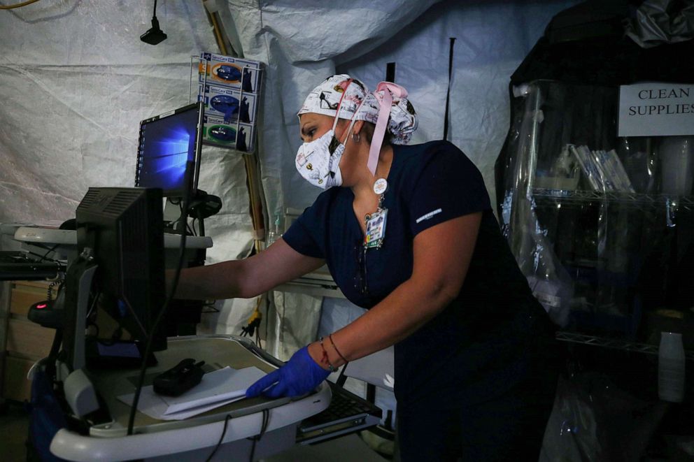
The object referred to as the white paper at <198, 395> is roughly 0.28 m long.
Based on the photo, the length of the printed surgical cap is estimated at 0.29 m.
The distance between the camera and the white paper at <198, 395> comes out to 1.24 m.
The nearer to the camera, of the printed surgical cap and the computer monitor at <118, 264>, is the computer monitor.
